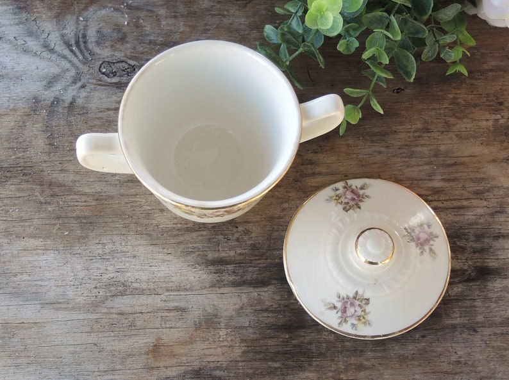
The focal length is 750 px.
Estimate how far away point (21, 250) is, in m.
0.467
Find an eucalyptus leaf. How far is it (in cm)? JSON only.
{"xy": [405, 64], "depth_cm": 45.0}
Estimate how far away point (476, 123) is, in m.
0.489
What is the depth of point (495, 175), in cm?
48.3
